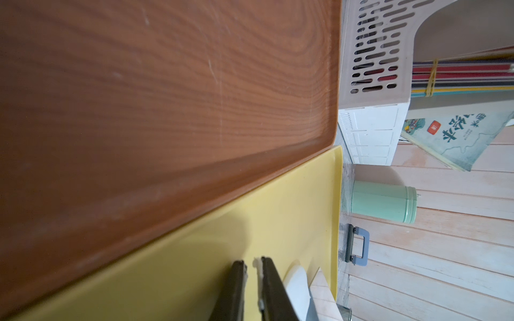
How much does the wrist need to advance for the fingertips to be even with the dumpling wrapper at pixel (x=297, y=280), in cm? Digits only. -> 4.1
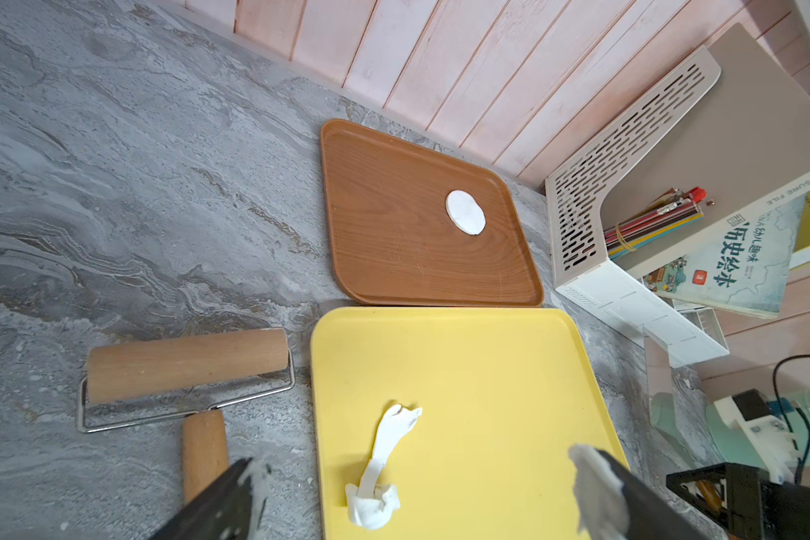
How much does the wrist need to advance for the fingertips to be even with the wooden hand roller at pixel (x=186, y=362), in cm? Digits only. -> 10.0
